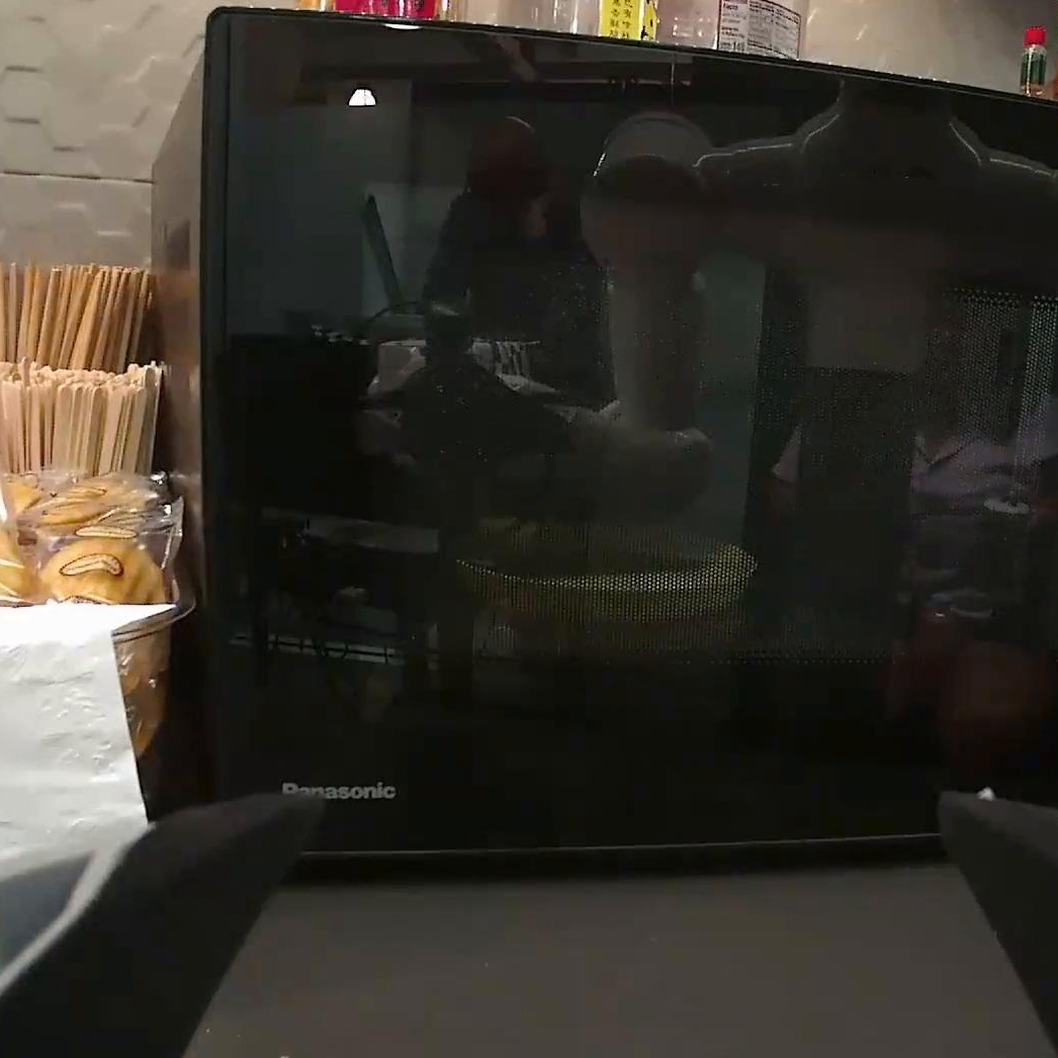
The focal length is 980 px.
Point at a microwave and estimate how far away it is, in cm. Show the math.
Position in the image: (692, 450)
Edge pixels: (682, 853), (745, 55)
Size in pixels = √((745 − 682)² + (853 − 55)²) = 800 px
True size ≈ 29.0 cm
Depth = focal length × true size ÷ size in pixels = 980 × 29.0 ÷ 800 = 35.5 cm
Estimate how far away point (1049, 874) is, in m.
0.09
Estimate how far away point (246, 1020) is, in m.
0.28
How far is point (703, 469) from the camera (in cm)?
35.0
